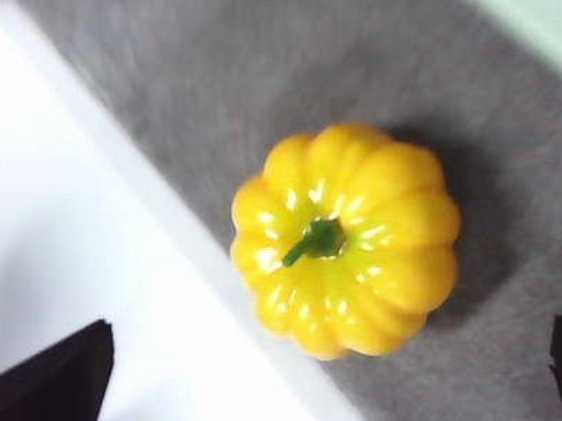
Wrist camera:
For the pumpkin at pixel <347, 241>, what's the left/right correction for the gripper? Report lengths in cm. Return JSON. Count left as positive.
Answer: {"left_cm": -0.4}
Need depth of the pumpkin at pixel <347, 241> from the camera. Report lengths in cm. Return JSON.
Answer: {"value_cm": 20.7}
